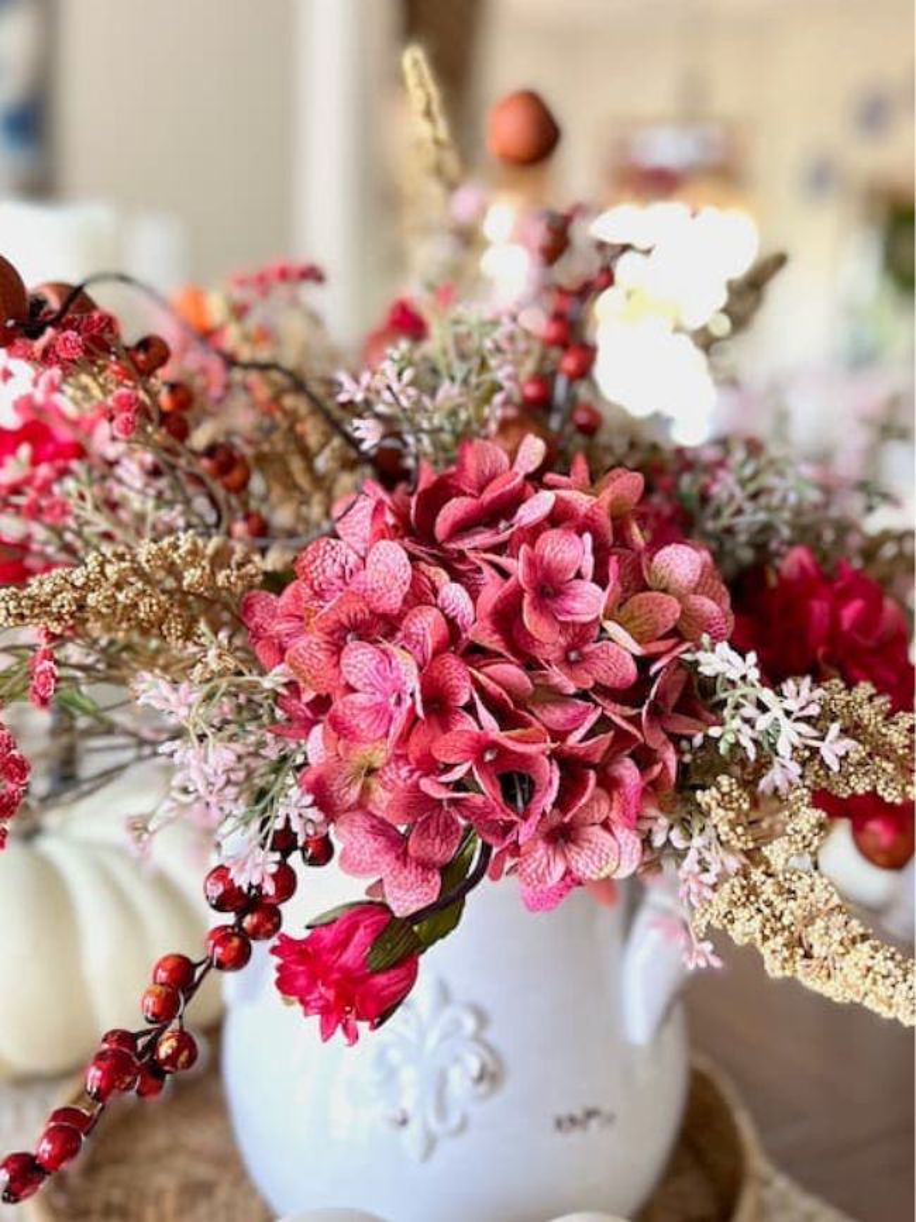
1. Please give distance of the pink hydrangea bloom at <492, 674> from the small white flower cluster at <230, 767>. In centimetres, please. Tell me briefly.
They're about 11.4cm apart.
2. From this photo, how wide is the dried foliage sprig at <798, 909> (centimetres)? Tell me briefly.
The dried foliage sprig at <798, 909>: about 3.5cm.
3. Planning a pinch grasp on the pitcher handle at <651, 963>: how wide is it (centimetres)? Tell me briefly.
Close to 2.8cm.
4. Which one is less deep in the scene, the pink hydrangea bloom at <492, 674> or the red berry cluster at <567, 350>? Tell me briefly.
The pink hydrangea bloom is closest.
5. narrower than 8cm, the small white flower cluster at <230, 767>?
Yes.
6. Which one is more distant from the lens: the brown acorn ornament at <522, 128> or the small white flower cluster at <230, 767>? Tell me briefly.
I think the brown acorn ornament.
